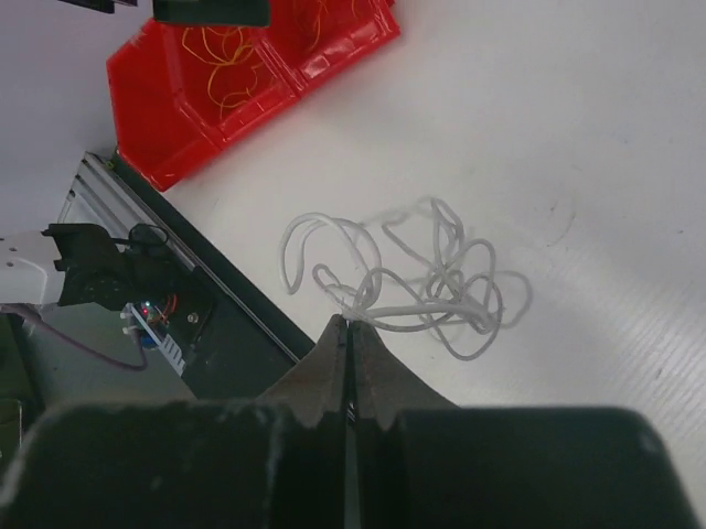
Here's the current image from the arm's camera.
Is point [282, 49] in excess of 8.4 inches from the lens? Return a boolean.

True

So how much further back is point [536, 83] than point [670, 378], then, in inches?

2.3 inches

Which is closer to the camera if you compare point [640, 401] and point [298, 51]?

Point [640, 401]

